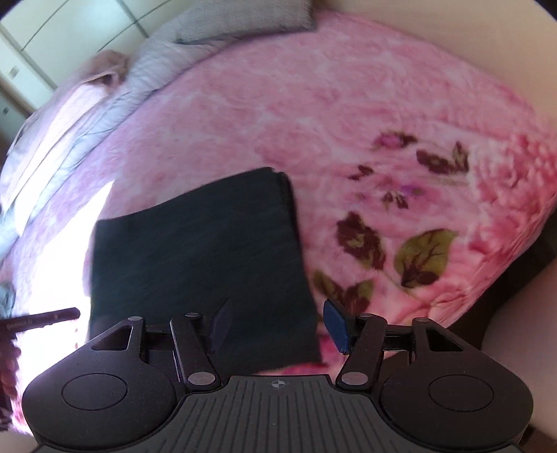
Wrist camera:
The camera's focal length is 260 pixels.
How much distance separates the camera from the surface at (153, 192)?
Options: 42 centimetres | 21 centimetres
42 centimetres
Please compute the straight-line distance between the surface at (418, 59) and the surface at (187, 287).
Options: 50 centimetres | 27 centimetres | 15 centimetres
50 centimetres
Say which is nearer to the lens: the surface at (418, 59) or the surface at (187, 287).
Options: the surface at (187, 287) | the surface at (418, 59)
the surface at (187, 287)
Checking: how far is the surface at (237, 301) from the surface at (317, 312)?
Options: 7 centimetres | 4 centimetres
7 centimetres
